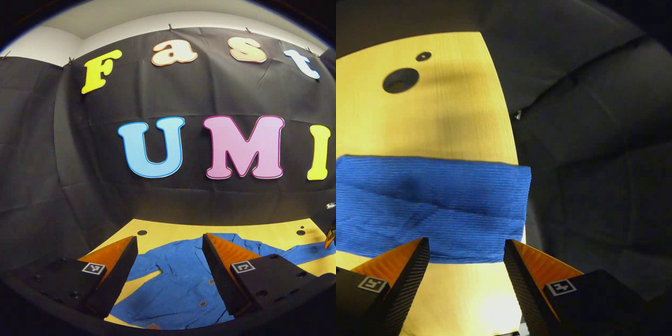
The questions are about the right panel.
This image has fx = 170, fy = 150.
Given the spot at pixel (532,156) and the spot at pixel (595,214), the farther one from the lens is the spot at pixel (532,156).
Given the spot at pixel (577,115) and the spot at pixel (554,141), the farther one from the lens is the spot at pixel (554,141).
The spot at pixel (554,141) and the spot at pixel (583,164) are 0.131 m apart.
